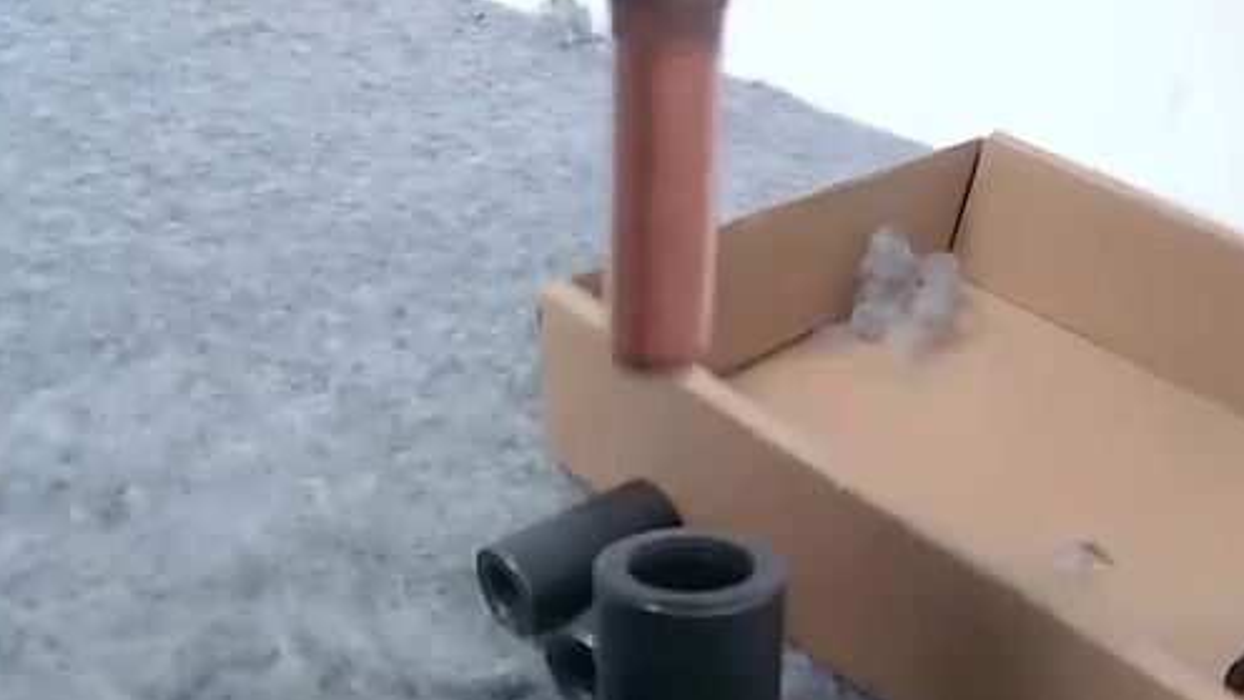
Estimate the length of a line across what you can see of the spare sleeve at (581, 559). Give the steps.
Actual size ≈ 3.8 cm
Endpoints: (490, 605), (676, 512)
Apparent size = sqrt((676 - 490)^2 + (605 - 512)^2) = 208 px
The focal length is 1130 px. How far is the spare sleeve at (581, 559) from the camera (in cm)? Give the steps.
Depth = focal length * actual size / apparent size = 1130 * 3.8 / 208 = 20.6 cm
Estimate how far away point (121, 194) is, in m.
0.310
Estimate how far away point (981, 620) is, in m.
0.168
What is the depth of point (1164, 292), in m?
0.283
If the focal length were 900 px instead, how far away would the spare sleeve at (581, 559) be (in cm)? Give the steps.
Depth = focal length * actual size / apparent size = 900 * 3.8 / 208 = 16.4 cm
